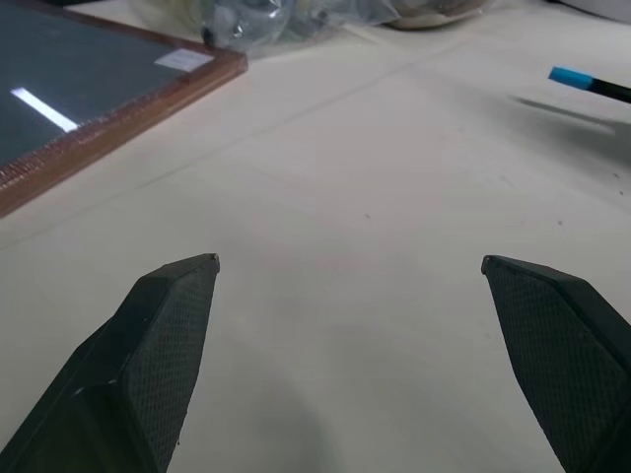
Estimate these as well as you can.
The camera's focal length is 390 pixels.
The distance from the surface at column 190, row 365 to the surface at column 126, row 101 is 270 millimeters.
Measured point to point, the surface at column 339, row 43 and the surface at column 195, row 356 are 432 millimeters apart.
From the viewpoint of this photo, the surface at column 126, row 101 is 288 millimeters away.
Between the surface at column 195, row 356 and the surface at column 603, row 114, the one lying at greater depth is the surface at column 603, row 114.
Of the surface at column 392, row 52 and the surface at column 346, row 184, the lower depth value goes to the surface at column 346, row 184.
